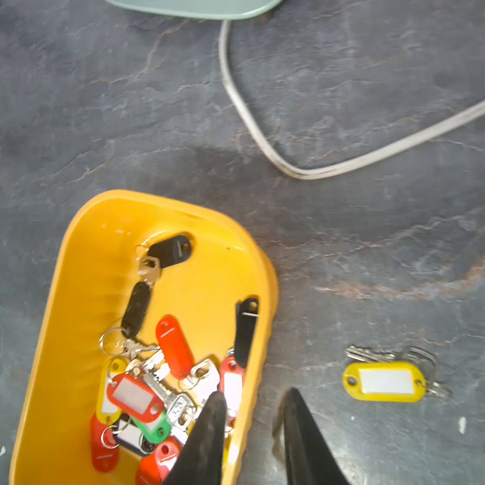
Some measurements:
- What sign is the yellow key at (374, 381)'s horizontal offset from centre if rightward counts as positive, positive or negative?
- Positive
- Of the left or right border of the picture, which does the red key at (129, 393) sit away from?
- Right
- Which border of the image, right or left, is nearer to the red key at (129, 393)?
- Left
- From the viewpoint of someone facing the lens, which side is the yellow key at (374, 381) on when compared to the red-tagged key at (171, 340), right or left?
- Left
